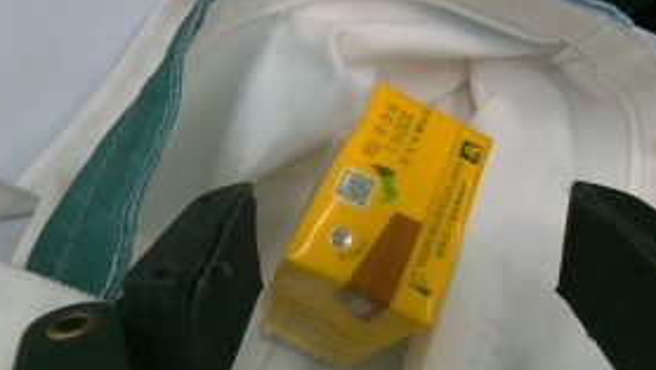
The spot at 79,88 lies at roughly 10.9 inches from the camera.
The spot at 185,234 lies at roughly 3.2 inches from the camera.
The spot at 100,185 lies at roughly 5.5 inches from the camera.
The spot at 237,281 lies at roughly 3.5 inches from the camera.
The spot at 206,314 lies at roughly 3.0 inches from the camera.
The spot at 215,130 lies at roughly 7.4 inches from the camera.
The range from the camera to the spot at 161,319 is 2.7 inches.
